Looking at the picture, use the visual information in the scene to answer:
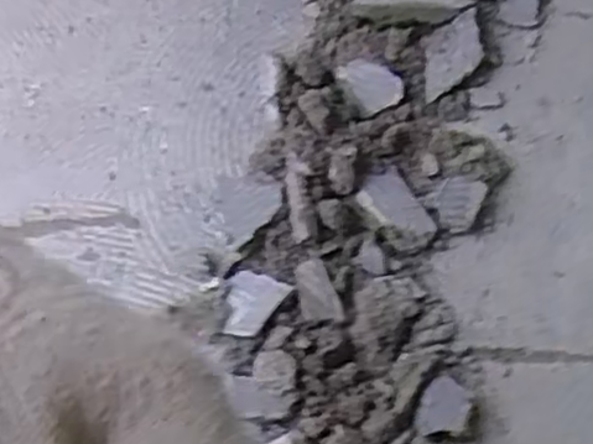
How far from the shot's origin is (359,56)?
3.177 feet

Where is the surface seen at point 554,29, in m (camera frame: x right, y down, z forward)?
(0.298, -0.224, 1.011)

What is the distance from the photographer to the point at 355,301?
32.39 inches

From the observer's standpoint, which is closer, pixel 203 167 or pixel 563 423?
pixel 563 423

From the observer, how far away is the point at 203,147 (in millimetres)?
923

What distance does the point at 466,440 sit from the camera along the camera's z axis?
755 millimetres

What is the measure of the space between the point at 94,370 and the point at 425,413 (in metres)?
0.616

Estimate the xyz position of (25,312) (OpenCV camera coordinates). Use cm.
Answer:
(-5.3, 1.8, 17.2)

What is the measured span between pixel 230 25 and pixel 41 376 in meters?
0.901

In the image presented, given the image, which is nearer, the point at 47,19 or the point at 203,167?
the point at 203,167

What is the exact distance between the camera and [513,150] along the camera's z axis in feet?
3.016

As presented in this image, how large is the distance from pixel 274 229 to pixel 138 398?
688 mm

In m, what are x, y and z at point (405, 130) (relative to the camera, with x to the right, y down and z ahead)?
(0.117, -0.098, 0.936)

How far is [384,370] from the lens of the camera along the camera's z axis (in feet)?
2.636

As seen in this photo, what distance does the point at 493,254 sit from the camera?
0.857 meters

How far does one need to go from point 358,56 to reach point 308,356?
35.7cm

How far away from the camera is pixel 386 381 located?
794mm

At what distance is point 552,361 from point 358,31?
0.420 m

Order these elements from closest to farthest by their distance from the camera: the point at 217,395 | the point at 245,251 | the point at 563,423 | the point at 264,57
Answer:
the point at 217,395
the point at 563,423
the point at 245,251
the point at 264,57

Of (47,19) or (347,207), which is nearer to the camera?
(347,207)

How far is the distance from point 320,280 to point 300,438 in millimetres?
150

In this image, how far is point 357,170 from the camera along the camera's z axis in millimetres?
878

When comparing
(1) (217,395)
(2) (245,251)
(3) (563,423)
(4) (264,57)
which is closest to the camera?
(1) (217,395)
